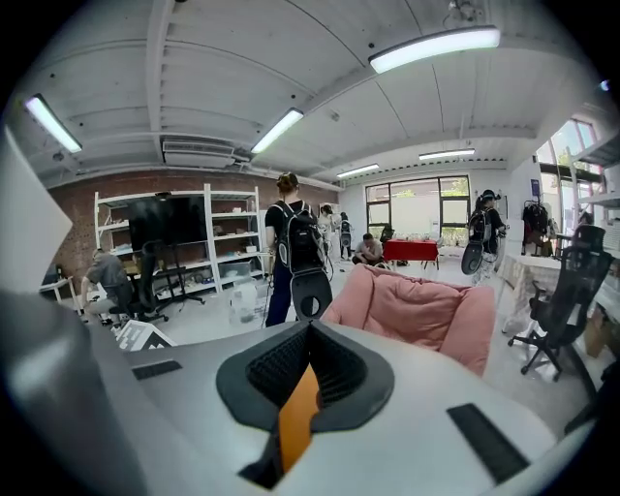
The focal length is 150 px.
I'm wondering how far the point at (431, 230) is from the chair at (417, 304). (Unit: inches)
179 inches

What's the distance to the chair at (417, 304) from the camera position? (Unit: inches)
19 inches

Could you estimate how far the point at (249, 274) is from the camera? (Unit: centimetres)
277 centimetres

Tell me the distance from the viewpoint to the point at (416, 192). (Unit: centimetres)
375 centimetres

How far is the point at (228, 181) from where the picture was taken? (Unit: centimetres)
290 centimetres

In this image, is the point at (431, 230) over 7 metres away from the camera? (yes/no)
no

